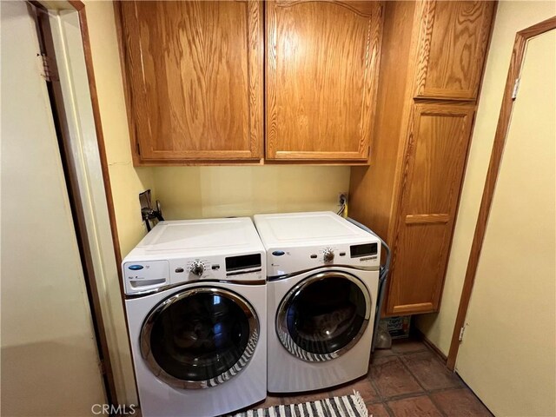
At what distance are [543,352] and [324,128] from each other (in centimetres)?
148

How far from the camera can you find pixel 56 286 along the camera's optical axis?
0.97 metres

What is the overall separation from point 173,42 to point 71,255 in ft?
3.62

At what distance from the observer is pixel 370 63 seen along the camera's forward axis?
1.45 metres

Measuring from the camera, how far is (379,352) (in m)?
1.79

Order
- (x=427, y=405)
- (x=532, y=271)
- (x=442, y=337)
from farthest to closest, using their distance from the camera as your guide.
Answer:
(x=442, y=337)
(x=427, y=405)
(x=532, y=271)

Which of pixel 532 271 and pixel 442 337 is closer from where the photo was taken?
pixel 532 271

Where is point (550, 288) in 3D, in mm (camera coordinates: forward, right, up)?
(1072, 1166, -344)

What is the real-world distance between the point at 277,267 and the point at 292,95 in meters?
0.95

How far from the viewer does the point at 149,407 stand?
123cm

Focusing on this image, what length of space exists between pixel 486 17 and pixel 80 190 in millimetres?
2084

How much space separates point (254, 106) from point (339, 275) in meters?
1.02

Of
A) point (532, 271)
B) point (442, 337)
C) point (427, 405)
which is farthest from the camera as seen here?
point (442, 337)

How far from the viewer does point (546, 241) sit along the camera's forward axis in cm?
108

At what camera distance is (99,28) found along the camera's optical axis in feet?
3.45

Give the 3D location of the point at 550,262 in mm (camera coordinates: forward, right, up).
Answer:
(1069, 1162, -232)

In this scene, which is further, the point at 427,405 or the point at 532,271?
the point at 427,405

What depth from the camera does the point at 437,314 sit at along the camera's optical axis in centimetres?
173

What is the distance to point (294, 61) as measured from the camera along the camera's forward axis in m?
1.37

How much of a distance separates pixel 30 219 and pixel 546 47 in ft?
6.87

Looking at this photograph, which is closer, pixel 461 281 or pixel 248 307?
pixel 248 307

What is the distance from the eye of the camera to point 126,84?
1261mm

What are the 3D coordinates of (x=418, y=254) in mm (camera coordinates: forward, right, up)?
(1534, 859, -285)
